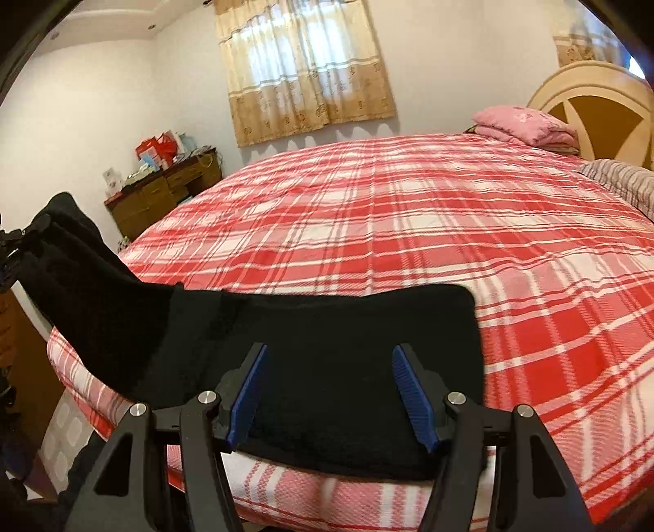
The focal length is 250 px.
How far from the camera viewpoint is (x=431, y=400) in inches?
2.91

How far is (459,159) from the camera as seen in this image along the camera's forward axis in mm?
623

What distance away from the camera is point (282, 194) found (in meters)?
0.590

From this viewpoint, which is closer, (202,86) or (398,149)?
(398,149)

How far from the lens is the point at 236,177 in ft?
3.431

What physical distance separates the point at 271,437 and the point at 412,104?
2434 mm

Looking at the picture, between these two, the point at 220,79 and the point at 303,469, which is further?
the point at 220,79

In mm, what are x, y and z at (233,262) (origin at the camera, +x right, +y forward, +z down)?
(-144, 359, -30)

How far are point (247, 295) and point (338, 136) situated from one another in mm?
2265

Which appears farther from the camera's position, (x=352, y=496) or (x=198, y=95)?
(x=198, y=95)

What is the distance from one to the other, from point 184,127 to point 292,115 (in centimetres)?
133.3

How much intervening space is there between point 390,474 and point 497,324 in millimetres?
138

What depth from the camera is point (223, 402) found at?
0.072 m

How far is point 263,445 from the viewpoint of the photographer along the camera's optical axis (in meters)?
0.137

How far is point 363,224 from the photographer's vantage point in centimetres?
36.8

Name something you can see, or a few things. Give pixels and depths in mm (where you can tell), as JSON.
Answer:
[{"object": "striped pillow", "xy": [626, 180]}, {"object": "cream headboard", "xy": [589, 94]}, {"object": "wooden dresser", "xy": [164, 192], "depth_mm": 1634}, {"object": "red plaid bed", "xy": [409, 229], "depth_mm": 327}, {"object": "pink folded blanket", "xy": [527, 127]}]

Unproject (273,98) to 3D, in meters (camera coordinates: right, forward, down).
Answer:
(-0.517, 1.834, -1.702)

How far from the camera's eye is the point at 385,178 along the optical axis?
544 mm
